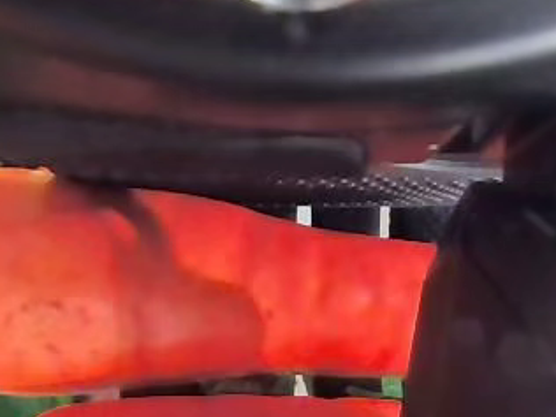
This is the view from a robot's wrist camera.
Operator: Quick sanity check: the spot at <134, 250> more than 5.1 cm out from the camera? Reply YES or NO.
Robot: YES
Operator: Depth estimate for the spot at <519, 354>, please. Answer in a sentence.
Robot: The spot at <519, 354> has a depth from the camera of 1.8 in.
